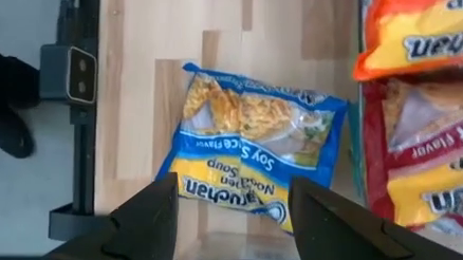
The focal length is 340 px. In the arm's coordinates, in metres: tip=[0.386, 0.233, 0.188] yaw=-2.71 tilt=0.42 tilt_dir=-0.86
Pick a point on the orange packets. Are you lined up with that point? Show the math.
Orange packets: at (457, 29)
Spot straight below the gripper: (242, 164)
Offset right in the picture ≈ 0.113 m
Offset up in the picture ≈ 0.075 m
Picture right, in the arm's axes = (cos(yaw), sin(yaw)) = (cos(-2.71), sin(-2.71)) = (-0.908, -0.418)
Picture up, in the arm's axes = (-sin(yaw), cos(yaw)) = (0.418, -0.908)
Move = offset right × picture right + offset up × picture up = 0.113 × (-0.908, -0.418) + 0.075 × (0.418, -0.908) = (-0.071, -0.115) m
Target = tip + move = (0.386, 0.233) + (-0.071, -0.115) = (0.315, 0.118) m
Distance to move = √((-0.071)² + (-0.115)²) = 0.135 m
Lined up (within 0.02 m)? 0.135 ≥ 0.02, so no
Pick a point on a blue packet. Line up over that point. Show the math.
Blue packet: at (255, 146)
Spot straight below the gripper: (242, 164)
Offset right in the picture ≈ 0.010 m
Offset up in the picture ≈ 0.014 m
Picture right, in the arm's axes = (cos(yaw), sin(yaw)) = (cos(-2.71), sin(-2.71)) = (-0.908, -0.418)
Picture up, in the arm's axes = (-sin(yaw), cos(yaw)) = (0.418, -0.908)
Move = offset right × picture right + offset up × picture up = 0.010 × (-0.908, -0.418) + 0.014 × (0.418, -0.908) = (-0.003, -0.017) m
Target = tip + move = (0.386, 0.233) + (-0.003, -0.017) = (0.383, 0.216) m
Distance to move = √((-0.003)² + (-0.017)²) = 0.017 m
Lined up already (within 0.02 m)? 0.017 < 0.02, so yes
